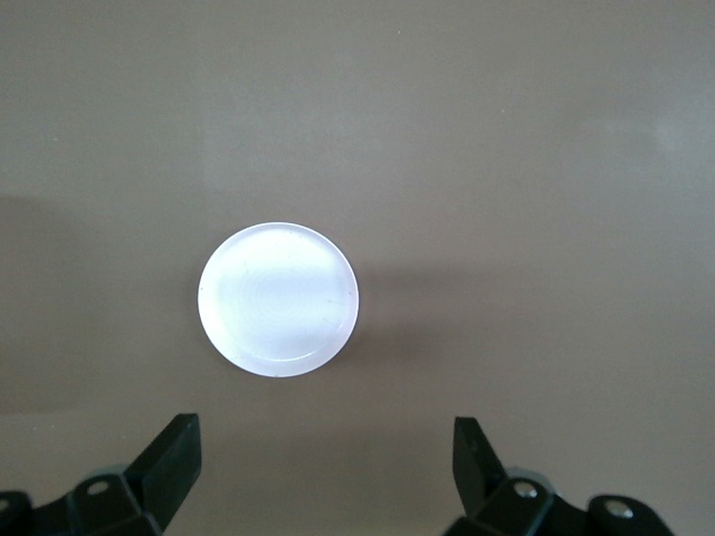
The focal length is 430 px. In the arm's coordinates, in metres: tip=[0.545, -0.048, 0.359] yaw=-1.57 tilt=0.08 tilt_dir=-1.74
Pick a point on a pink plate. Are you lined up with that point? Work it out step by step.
Pink plate: at (280, 299)
Going straight down, the gripper lands at: (325, 281)
Gap right in the image ~ -0.054 m
Gap up in the image ~ -0.022 m
Image right, in the arm's axes = (cos(yaw), sin(yaw)) = (cos(-1.57), sin(-1.57)) = (0.001, -1.000)
Image up, in the arm's axes = (-sin(yaw), cos(yaw)) = (1.000, 0.001)
Move = gap right * image right + gap up * image up = -0.054 * (0.001, -1.000) + (-0.022) * (1.000, 0.001) = (-0.022, 0.054) m
Goal = tip + move = (0.545, -0.048) + (-0.022, 0.054) = (0.523, 0.006) m
Length of the move = sqrt((-0.022)**2 + 0.054**2) = 0.058 m
Lined up (within 0.02 m)? 0.058 >= 0.02, so no
